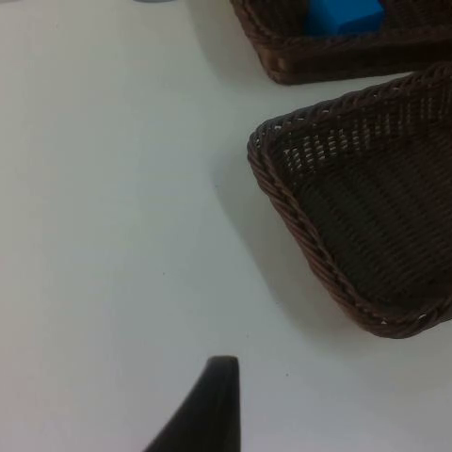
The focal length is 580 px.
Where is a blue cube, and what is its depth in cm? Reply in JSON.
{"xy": [330, 16], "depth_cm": 52.1}
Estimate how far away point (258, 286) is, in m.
0.439
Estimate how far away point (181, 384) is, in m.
0.392
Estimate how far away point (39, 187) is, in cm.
46.0
